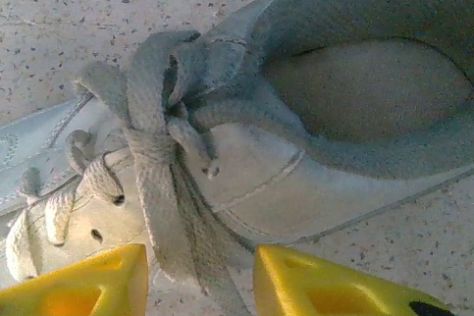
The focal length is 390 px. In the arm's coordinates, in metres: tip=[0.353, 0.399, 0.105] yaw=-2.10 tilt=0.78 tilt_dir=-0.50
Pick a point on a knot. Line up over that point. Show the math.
Knot: at (150, 148)
Where the gripper would land: (200, 263)
Error right in the picture ≈ -0.009 m
Error up in the picture ≈ 0.024 m
Picture right, in the arm's axes = (cos(yaw), sin(yaw)) = (cos(-2.10), sin(-2.10)) = (-0.505, -0.863)
Picture up, in the arm's axes = (-sin(yaw), cos(yaw)) = (0.863, -0.505)
Move = error right × picture right + error up × picture up = -0.009 × (-0.505, -0.863) + 0.024 × (0.863, -0.505) = (0.025, -0.004) m
New position = tip + move = (0.353, 0.399) + (0.025, -0.004) = (0.378, 0.395) m
Length of the move = √(0.025² + (-0.004)²) = 0.025 m
Lined up to begin with (within 0.02 m)? 0.025 ≥ 0.02, so no
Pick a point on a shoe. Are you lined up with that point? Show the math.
Shoe: at (346, 94)
Where the gripper would land: (200, 263)
Error right in the picture ≈ 0.073 m
Error up in the picture ≈ 0.077 m
Picture right, in the arm's axes = (cos(yaw), sin(yaw)) = (cos(-2.10), sin(-2.10)) = (-0.505, -0.863)
Picture up, in the arm's axes = (-sin(yaw), cos(yaw)) = (0.863, -0.505)
Move = error right × picture right + error up × picture up = 0.073 × (-0.505, -0.863) + 0.077 × (0.863, -0.505) = (0.030, -0.102) m
New position = tip + move = (0.353, 0.399) + (0.030, -0.102) = (0.383, 0.297) m
Length of the move = √(0.030² + (-0.102)²) = 0.106 m
Lined up (within 0.02 m)? 0.106 ≥ 0.02, so no
